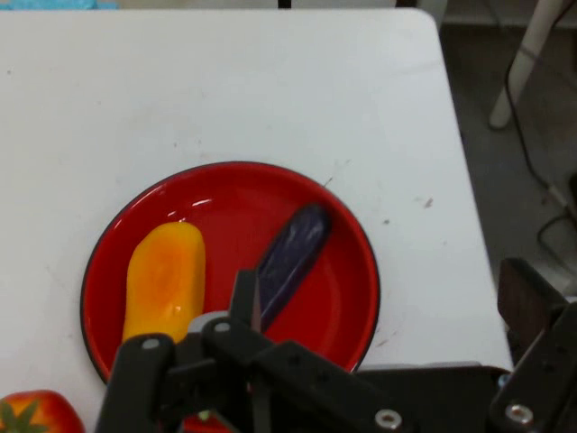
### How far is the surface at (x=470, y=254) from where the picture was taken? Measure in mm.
489

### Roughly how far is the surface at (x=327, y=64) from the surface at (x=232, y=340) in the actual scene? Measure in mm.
536

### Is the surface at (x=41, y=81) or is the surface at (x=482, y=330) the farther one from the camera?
surface at (x=41, y=81)

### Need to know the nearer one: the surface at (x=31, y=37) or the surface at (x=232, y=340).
surface at (x=232, y=340)

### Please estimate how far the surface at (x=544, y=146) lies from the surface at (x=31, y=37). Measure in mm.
1222

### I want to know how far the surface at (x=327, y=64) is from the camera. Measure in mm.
623

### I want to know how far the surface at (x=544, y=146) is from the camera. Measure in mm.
1404

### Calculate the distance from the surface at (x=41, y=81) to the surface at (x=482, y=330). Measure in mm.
511

